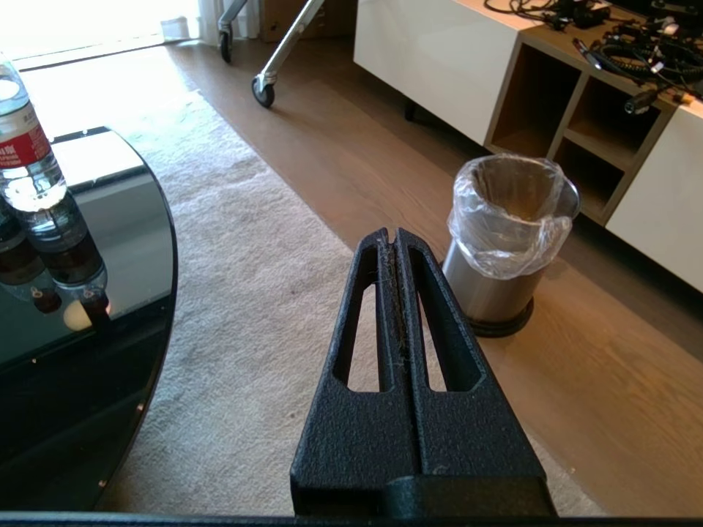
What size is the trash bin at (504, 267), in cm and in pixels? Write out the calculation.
Actual size ≈ 37.0 cm
Edges: (492, 337), (524, 157)
Size in the image = sqrt((524 - 492)^2 + (337 - 157)^2) = 183 px
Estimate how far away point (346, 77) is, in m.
1.782
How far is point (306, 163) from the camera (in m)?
1.391
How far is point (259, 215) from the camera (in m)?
1.217
